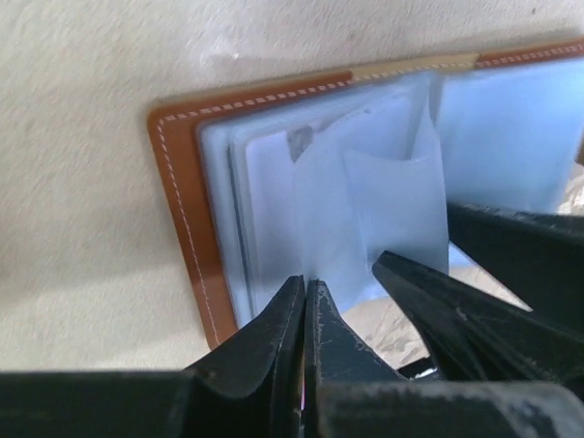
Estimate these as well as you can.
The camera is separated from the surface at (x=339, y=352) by 84mm.
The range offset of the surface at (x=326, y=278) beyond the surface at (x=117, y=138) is 43mm.
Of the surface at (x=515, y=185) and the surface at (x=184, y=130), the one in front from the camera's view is the surface at (x=184, y=130).
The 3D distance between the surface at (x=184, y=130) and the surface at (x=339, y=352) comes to 72mm.
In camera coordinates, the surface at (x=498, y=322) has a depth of 118mm.
